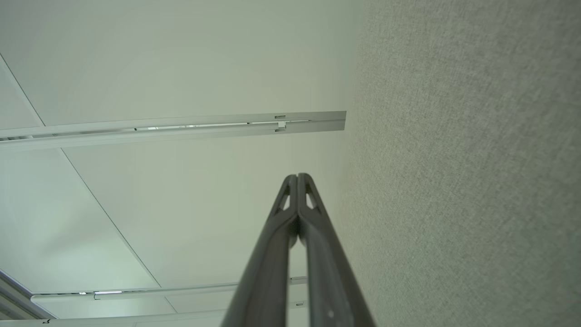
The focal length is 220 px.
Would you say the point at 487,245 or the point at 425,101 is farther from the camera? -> The point at 425,101
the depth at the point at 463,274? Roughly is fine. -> About 15 cm
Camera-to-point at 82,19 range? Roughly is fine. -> About 51 cm
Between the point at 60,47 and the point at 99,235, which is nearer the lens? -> The point at 60,47
